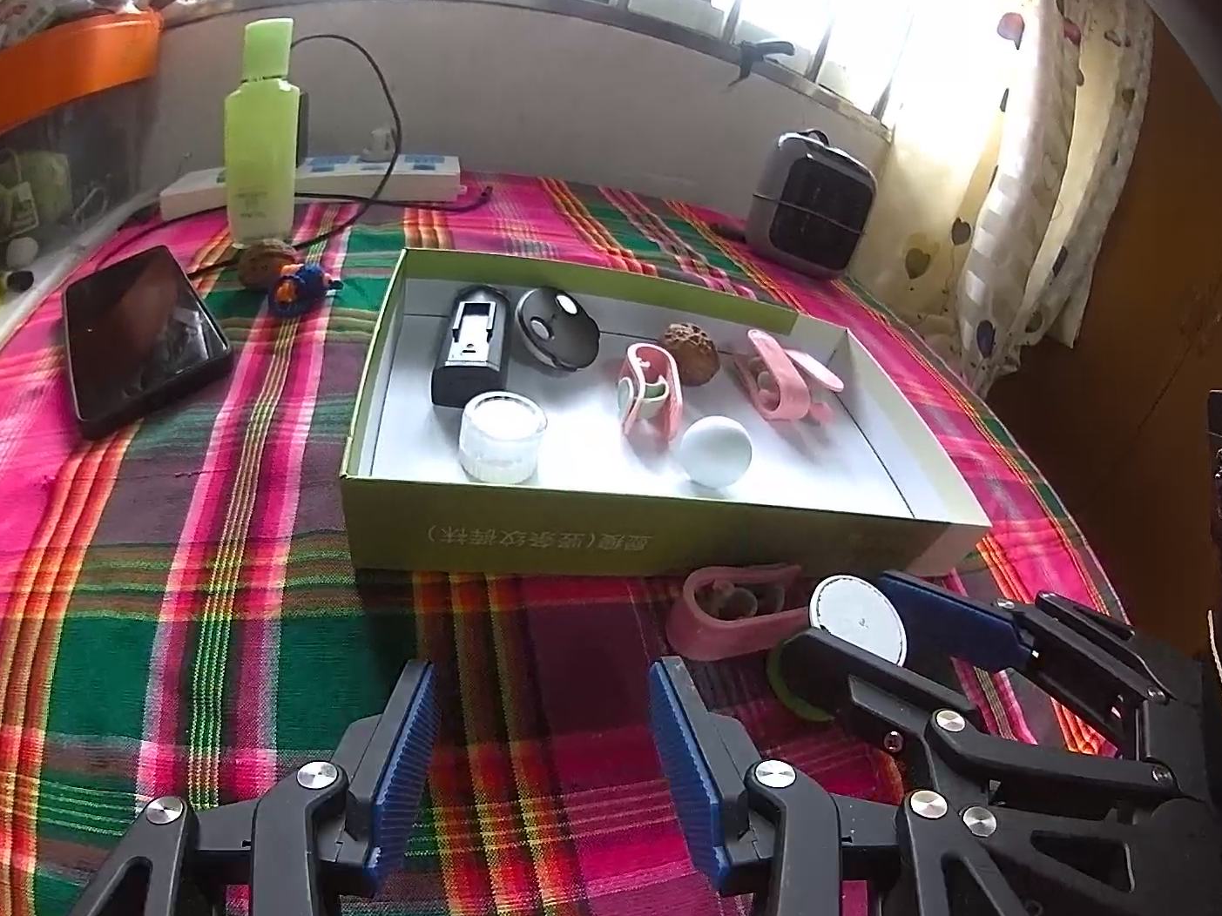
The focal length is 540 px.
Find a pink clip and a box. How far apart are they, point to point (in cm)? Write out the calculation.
Pink clip: at (705, 636), depth ~ 13.7 cm
Box: at (865, 490), depth ~ 21.5 cm
Gap in the image plane ~ 11.5 cm
Depth gap = 21.5 - 13.7 = 7.8 cm
Distance = sqrt(gap in the image plane**2 + depth gap**2) = sqrt(11.5**2 + 7.8**2) = 13.9 cm
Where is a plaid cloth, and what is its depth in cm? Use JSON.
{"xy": [86, 632], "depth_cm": 11.2}
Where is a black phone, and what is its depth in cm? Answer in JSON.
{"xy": [144, 341], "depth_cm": 17.9}
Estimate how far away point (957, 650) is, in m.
0.122
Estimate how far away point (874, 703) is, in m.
0.098
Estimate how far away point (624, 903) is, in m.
0.102
